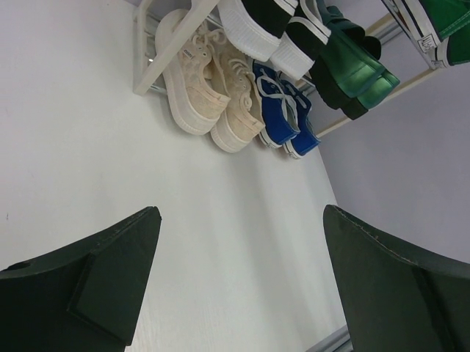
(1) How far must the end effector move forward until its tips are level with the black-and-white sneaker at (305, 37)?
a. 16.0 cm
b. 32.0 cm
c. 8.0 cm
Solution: b
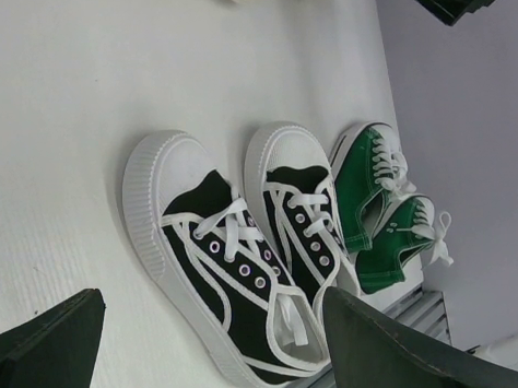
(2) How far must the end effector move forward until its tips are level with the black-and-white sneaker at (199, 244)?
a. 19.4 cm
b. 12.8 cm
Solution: b
